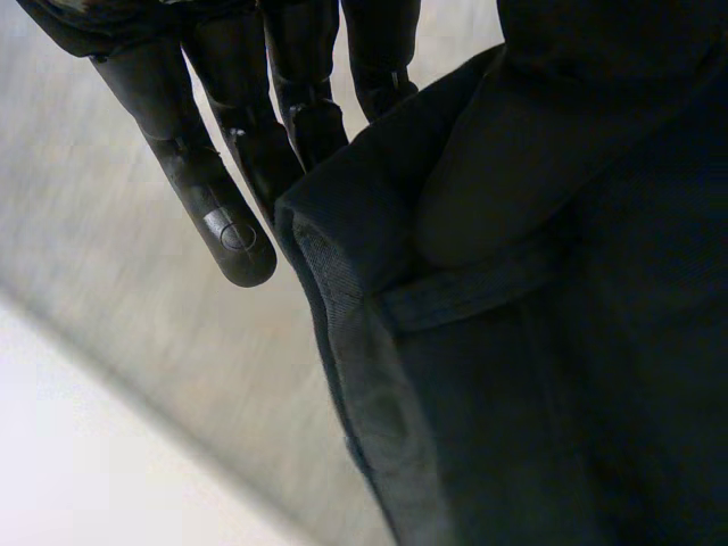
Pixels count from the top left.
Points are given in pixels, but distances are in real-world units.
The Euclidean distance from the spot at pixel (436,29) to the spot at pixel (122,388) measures 70.9 centimetres.
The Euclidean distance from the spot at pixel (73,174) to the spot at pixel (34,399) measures 34.3 centimetres.
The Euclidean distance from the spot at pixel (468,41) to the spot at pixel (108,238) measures 60.9 centimetres.
